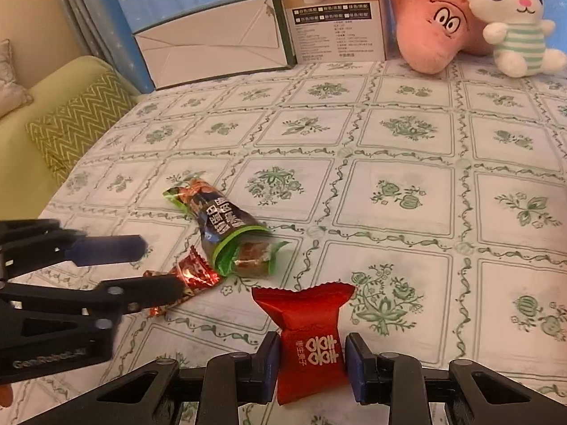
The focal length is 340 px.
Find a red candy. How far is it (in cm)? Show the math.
Pixel: (312, 366)
Opposite edges: (303, 290), (327, 389)
Apparent size = sqrt((327 - 303)^2 + (389 - 290)^2) = 102 px
Real size: about 4.2 cm
Distance from the camera = focal length * real size / apparent size = 340 * 4.2 / 102 = 14.0 cm
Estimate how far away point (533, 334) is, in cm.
15.5
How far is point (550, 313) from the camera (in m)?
0.159
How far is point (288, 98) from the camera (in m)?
0.364
